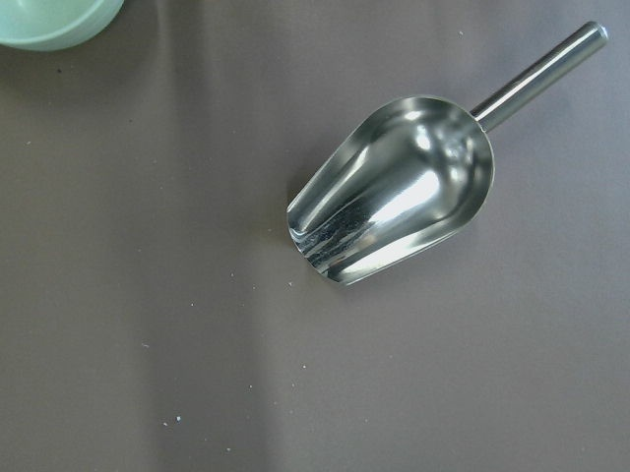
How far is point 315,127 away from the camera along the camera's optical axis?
1.107 ft

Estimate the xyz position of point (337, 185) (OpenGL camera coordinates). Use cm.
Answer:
(1.4, 3.4, -31.1)

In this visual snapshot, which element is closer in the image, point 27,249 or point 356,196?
point 356,196

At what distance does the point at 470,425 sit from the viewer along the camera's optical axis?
1.115ft

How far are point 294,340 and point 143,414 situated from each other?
12.7 centimetres

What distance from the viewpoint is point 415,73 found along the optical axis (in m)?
0.336

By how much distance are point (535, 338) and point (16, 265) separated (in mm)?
392

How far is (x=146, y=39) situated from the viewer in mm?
338

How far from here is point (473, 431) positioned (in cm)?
34.0

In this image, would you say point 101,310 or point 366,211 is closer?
point 366,211

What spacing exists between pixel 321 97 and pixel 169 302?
0.623 ft

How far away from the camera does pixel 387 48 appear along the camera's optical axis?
33.6 cm

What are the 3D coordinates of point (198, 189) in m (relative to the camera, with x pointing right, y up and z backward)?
(-0.088, 0.034, -0.339)

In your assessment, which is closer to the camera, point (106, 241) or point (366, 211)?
point (366, 211)

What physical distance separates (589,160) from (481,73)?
0.102m

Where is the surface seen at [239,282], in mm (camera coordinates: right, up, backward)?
(-57, -36, -340)

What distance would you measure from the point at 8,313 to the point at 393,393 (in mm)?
296

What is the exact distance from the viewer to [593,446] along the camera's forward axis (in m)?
0.339

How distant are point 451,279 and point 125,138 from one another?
0.264m

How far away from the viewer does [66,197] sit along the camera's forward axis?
0.340 meters

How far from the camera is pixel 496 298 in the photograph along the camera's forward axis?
0.338m
